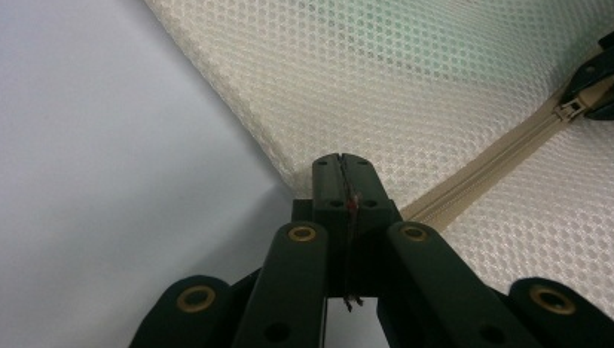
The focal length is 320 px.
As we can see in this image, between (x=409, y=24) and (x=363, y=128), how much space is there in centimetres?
6.0

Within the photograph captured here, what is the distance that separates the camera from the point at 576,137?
146mm

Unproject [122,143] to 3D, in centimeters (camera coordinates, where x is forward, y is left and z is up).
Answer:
(11.4, 6.5, 1.1)

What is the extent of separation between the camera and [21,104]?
11.5 cm

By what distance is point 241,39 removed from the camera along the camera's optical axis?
13.5cm

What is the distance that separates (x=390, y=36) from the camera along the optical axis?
146 mm

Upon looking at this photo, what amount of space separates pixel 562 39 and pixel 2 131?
0.248 m

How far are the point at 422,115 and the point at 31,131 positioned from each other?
14.7cm

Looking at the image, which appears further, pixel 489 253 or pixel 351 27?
pixel 351 27

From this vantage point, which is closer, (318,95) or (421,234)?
(421,234)

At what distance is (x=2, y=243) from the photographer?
9.7cm

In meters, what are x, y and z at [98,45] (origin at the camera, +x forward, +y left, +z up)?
(0.129, 0.083, 0.052)

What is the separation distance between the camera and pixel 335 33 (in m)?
0.142

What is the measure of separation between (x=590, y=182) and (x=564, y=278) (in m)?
0.058

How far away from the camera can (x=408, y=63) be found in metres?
0.145

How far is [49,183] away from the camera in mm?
106

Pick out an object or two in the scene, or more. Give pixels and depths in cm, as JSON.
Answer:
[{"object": "zipper tape", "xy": [470, 179], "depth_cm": 11.5}, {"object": "slider", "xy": [573, 107], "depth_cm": 14.8}]
